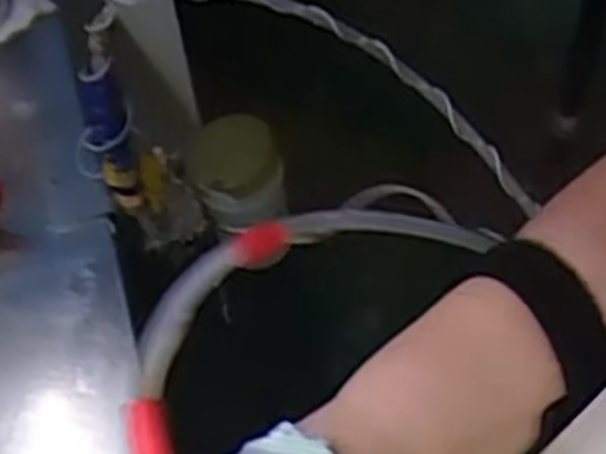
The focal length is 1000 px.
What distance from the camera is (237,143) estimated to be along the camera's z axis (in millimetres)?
1088

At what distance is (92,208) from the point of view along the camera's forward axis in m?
0.725

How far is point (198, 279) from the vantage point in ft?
1.059

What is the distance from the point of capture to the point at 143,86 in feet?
3.650

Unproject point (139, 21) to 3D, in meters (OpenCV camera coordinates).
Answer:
(-0.166, -0.208, 1.026)

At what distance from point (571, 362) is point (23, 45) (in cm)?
62.2

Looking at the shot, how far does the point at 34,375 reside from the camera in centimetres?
66.4

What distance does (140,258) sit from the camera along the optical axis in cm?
78.0

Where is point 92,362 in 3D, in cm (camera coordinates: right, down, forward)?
(-13.8, 9.0, 66.3)

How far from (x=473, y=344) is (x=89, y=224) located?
47.0 centimetres

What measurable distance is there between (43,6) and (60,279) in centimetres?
25.3

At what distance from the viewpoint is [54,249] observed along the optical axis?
717mm

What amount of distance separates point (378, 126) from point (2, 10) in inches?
15.06

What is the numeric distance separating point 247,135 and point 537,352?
0.777m

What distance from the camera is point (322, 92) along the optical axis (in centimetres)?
59.6

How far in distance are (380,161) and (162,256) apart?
223mm

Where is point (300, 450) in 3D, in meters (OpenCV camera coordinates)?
(-0.001, 0.063, 0.279)

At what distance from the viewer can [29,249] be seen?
72.5 centimetres
